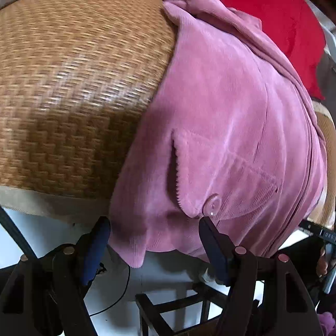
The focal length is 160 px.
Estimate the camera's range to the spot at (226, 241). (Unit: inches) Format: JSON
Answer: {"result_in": 3.1}
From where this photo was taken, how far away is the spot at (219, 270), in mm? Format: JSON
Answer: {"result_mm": 67}
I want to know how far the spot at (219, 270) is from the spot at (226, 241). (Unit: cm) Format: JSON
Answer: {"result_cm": 1.7}
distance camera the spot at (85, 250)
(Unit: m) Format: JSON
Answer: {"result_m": 0.064}
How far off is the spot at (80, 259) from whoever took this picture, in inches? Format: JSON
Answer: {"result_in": 2.3}
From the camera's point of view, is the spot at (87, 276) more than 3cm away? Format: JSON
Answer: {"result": true}
